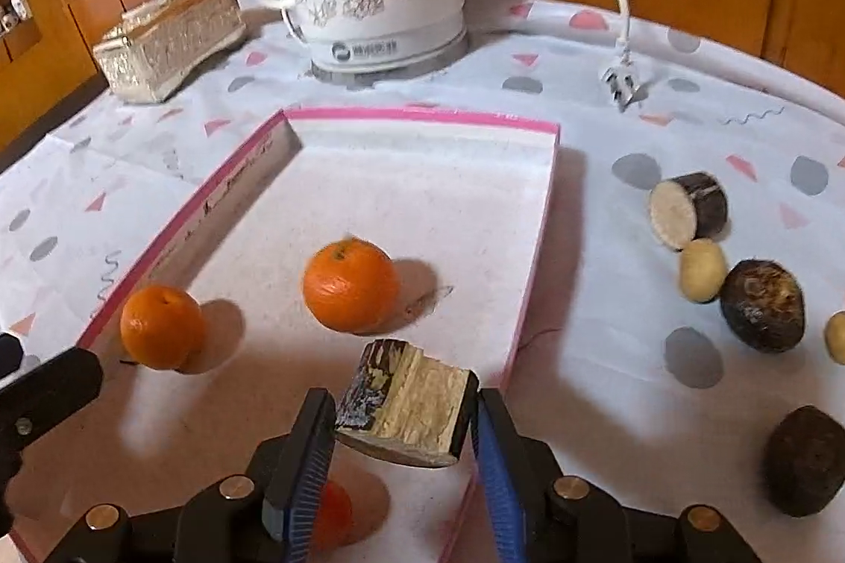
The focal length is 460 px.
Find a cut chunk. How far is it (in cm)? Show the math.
Pixel: (409, 414)
Edges: (349, 385), (469, 429)
Size in the image = sqrt((469 - 349)^2 + (429 - 385)^2) = 128 px
Physical size ≈ 3.1 cm
Depth = focal length * physical size / size in the image = 460 * 3.1 / 128 = 11.1 cm
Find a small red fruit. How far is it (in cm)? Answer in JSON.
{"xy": [334, 514], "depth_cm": 12.9}
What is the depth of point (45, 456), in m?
0.16
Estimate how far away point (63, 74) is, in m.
1.81
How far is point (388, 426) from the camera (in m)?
0.10
